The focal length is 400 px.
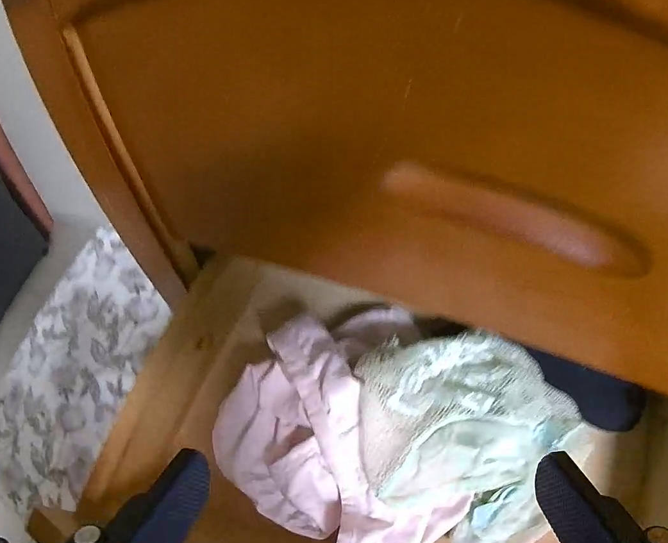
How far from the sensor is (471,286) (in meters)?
0.159

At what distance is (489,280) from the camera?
0.151 meters

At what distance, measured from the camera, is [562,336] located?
0.155 m

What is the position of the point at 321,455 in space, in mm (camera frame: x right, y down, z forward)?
(-9, 106, 210)

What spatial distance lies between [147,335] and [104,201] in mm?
346

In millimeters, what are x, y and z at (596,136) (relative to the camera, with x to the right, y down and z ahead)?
(69, -40, 86)

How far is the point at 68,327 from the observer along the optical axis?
537 mm

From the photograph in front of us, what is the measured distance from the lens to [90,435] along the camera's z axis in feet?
1.399

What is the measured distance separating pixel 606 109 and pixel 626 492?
272mm

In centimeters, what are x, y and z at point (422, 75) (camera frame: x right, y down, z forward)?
(2.3, -5.5, 9.8)

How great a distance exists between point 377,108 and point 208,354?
22.0 cm

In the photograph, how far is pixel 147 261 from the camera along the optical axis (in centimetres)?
25.7

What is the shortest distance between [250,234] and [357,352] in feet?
0.318

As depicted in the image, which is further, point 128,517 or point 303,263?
point 303,263

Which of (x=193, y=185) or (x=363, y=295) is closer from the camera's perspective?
(x=193, y=185)

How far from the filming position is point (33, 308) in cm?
114.6

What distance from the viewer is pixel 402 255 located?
0.163 m

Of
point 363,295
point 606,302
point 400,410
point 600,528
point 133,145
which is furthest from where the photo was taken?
point 363,295

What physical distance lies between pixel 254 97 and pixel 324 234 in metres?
0.069

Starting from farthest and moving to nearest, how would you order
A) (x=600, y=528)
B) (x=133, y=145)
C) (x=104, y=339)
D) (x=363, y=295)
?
1. (x=104, y=339)
2. (x=363, y=295)
3. (x=133, y=145)
4. (x=600, y=528)

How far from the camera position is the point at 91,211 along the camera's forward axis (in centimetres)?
120.8

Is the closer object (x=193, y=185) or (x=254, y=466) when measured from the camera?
(x=193, y=185)

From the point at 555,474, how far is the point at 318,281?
0.829 ft
